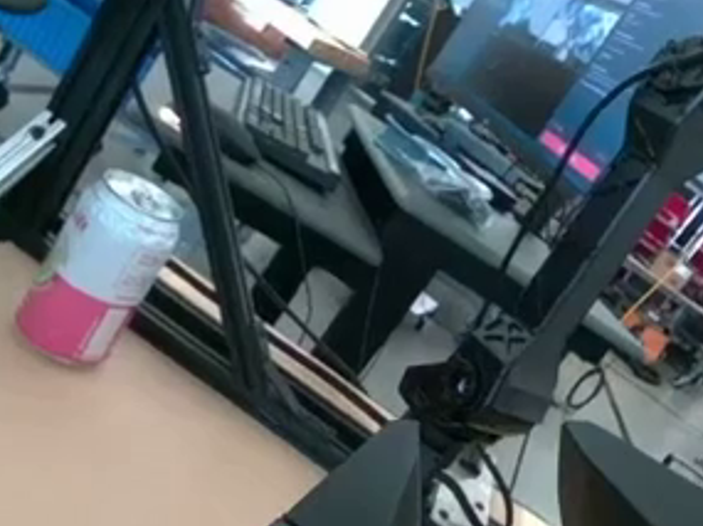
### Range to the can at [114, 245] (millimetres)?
492 millimetres

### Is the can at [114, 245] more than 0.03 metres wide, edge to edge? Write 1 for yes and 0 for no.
1

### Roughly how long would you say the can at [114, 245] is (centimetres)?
12.9 centimetres

